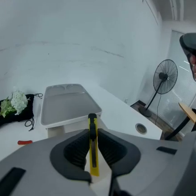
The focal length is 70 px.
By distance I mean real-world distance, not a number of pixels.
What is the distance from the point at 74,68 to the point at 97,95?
258mm

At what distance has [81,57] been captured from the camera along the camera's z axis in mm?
416

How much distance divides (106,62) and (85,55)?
21.7 cm

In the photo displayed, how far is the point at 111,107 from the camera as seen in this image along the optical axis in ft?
1.333

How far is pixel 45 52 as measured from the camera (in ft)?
0.889

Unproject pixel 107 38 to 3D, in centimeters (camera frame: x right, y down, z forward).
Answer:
(8.6, -47.4, 44.0)

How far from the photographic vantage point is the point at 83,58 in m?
0.427

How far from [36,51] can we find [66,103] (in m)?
0.339

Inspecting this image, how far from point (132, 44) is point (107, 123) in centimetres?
89.4

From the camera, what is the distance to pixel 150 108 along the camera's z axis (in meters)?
1.762

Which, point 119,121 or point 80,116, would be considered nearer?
point 80,116

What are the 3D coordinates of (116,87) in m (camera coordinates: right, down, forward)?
(0.234, -0.141, 0.854)

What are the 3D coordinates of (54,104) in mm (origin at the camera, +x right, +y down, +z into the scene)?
(-154, 26, 213)

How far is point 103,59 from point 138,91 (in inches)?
54.87

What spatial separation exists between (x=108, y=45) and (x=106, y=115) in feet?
1.776

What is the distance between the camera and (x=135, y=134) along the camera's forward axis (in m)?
0.267

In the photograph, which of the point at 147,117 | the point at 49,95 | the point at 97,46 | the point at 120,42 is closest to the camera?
the point at 49,95

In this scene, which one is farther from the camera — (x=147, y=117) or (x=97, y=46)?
(x=147, y=117)

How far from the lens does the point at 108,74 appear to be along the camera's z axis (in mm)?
657

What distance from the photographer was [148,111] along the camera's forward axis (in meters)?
1.695

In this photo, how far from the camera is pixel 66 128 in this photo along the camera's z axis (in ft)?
0.736

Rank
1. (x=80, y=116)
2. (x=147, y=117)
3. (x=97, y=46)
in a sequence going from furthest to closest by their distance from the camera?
(x=147, y=117) > (x=97, y=46) > (x=80, y=116)
